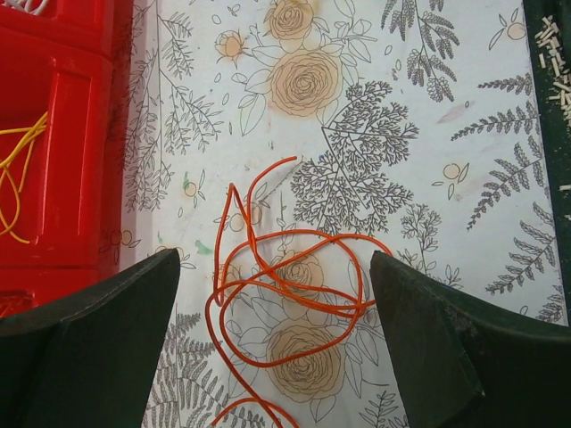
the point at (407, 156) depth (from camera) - 17.1 cm
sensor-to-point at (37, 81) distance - 20.5 cm
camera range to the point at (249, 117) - 20.0 cm
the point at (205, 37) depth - 21.7 cm
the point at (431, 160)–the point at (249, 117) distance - 10.0 cm
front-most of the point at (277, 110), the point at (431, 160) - The point at (431, 160)
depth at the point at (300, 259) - 18.0 cm
